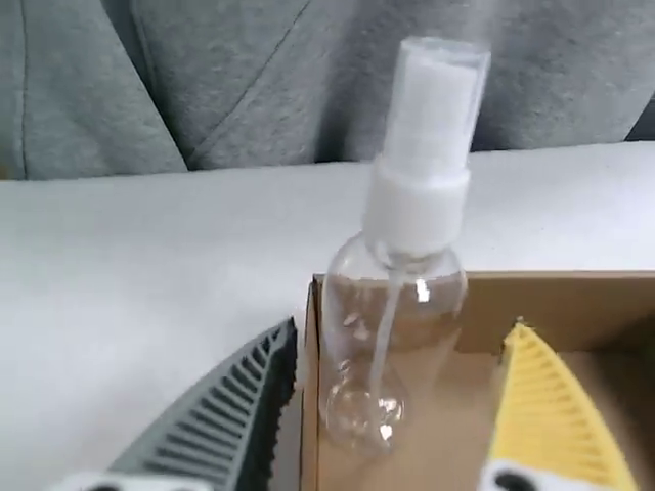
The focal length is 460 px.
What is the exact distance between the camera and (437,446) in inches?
7.60

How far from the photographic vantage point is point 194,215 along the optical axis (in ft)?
1.007

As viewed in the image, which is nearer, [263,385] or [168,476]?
[168,476]

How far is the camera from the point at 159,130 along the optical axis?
334 mm

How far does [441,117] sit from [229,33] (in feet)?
0.768

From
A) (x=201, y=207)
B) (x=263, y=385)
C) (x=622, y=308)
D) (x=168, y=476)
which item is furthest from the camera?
(x=201, y=207)

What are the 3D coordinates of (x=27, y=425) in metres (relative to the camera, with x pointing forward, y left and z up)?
(0.206, 0.135, -0.079)

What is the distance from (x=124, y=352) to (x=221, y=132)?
180 mm

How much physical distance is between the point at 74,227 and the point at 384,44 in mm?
240

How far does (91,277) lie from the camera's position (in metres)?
0.268

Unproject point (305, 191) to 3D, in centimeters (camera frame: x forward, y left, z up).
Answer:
(32.0, 1.6, 3.9)

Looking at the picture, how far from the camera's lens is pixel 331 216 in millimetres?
297

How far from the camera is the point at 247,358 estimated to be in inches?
4.32

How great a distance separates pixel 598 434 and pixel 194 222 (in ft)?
0.856

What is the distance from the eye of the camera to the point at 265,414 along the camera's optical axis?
0.328 feet

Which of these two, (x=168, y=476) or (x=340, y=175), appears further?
(x=340, y=175)

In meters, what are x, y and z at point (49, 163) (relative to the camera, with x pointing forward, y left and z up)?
(0.350, 0.211, 0.064)

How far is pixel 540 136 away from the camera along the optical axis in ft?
1.221

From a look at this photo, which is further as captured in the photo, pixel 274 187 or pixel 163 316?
pixel 274 187

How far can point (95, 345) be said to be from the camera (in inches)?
9.26

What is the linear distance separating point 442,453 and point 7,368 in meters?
0.208

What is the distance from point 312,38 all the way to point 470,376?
0.233m

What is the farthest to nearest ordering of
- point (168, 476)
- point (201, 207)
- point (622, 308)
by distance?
1. point (201, 207)
2. point (622, 308)
3. point (168, 476)
